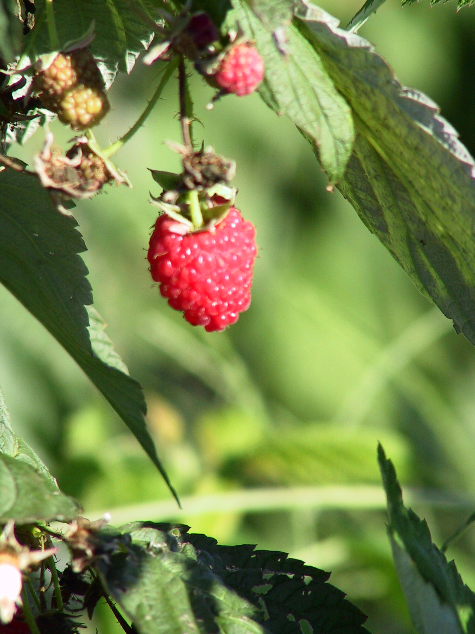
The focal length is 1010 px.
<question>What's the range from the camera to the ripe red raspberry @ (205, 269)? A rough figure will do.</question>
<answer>18 centimetres</answer>
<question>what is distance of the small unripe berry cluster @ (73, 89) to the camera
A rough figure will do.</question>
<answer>16 centimetres</answer>
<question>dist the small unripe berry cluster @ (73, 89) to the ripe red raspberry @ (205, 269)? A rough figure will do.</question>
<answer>4 centimetres</answer>
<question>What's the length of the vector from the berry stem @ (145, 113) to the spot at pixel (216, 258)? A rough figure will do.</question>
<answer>3 centimetres</answer>
